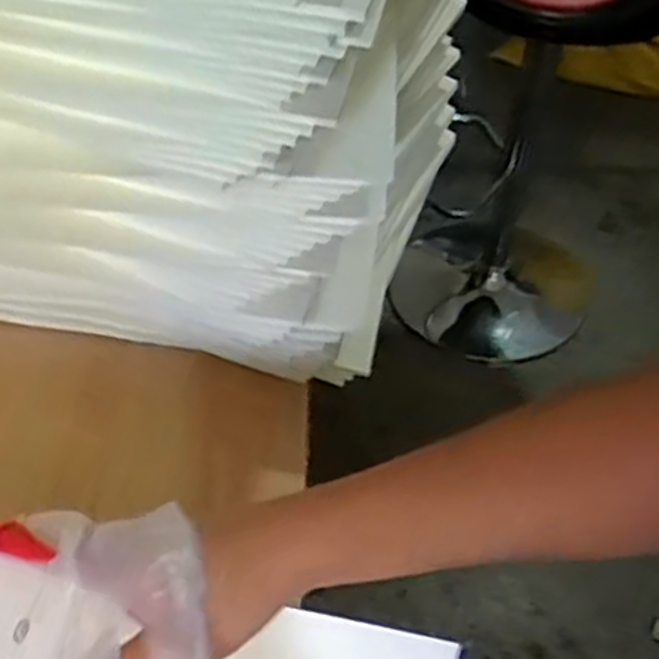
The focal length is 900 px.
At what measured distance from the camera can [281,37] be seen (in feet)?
1.490

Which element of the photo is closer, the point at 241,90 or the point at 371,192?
the point at 241,90

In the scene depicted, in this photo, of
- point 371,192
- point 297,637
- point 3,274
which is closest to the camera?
point 297,637

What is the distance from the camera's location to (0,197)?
0.563 meters

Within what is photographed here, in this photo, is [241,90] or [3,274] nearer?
[241,90]

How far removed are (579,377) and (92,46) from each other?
1.524 meters

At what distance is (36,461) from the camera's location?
2.058 feet

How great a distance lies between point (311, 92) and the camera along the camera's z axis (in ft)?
1.555

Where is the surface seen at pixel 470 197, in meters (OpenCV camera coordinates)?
(0.294, -0.268, 2.054)

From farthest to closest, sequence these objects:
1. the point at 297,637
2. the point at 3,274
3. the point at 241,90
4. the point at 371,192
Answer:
the point at 3,274, the point at 371,192, the point at 241,90, the point at 297,637

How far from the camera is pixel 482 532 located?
0.405 meters

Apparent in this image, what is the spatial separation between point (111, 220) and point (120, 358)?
12.9 centimetres

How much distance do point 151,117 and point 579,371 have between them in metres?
1.496

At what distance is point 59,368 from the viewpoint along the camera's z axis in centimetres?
65.2

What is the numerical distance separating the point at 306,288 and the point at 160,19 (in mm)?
185

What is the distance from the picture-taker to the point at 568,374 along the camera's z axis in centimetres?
183.9

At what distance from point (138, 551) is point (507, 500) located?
16.6 centimetres

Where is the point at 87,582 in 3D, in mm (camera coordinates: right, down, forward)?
(-104, 109, 369)

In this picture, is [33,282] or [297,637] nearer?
[297,637]

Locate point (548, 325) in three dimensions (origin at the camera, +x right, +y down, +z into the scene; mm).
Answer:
(456, 5, 1990)

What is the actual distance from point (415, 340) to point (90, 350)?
1.179 m

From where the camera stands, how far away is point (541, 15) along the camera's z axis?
1397 mm

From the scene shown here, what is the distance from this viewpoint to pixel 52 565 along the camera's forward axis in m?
0.383
